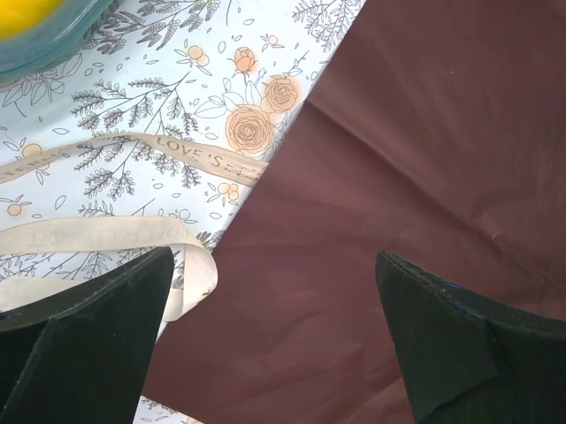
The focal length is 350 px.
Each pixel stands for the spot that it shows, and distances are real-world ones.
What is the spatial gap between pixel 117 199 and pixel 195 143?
7.2 cm

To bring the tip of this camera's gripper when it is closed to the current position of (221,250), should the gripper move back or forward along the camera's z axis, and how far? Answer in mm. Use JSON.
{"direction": "forward", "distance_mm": 130}

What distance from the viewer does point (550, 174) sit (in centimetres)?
36.3

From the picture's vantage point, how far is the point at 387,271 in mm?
134

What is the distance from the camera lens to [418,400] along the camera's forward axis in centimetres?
10.5

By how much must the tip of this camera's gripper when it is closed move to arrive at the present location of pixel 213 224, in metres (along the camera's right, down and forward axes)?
(-0.048, -0.010, 0.128)

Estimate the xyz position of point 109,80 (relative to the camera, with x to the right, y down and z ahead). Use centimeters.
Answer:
(-12.2, -9.9, 25.2)

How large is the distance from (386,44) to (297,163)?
0.446 ft

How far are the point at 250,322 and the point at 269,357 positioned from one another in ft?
0.12

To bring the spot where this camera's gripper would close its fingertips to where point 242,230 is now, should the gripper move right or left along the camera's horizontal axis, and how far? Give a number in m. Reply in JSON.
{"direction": "left", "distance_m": 0.026}

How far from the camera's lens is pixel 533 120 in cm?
35.4

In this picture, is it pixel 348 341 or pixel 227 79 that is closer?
pixel 227 79

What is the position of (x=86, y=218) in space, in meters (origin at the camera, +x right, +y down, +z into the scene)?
(-0.139, 0.002, 0.252)

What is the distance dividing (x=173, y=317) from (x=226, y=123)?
0.518ft

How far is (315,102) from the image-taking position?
0.29 meters

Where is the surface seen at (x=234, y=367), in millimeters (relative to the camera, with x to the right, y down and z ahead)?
(-34, 126, 287)

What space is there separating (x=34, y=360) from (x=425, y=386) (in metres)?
0.10

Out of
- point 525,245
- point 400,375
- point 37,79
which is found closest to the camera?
point 37,79

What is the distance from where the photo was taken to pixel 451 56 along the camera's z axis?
325 millimetres

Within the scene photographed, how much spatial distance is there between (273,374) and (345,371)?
68mm

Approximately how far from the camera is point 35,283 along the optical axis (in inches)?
9.71

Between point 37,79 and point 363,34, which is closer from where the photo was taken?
point 37,79

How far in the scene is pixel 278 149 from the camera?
0.942 feet

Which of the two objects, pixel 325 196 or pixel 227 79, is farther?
pixel 325 196

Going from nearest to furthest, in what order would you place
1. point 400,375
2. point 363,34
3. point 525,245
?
1. point 363,34
2. point 400,375
3. point 525,245

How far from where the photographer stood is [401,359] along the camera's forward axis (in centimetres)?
11.9

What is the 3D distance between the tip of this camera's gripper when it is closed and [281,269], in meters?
0.15
